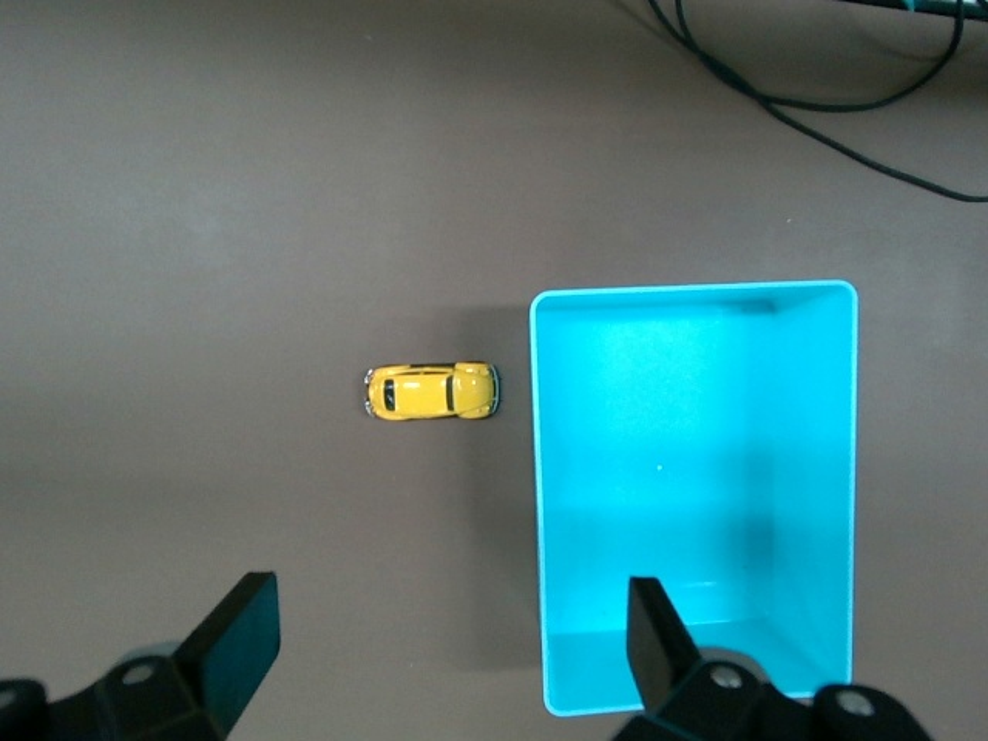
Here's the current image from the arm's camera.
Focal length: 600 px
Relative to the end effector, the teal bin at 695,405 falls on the right.
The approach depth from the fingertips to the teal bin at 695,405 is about 14.6 in.
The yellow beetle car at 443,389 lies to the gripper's left.
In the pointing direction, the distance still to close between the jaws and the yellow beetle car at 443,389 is 12.8 in.
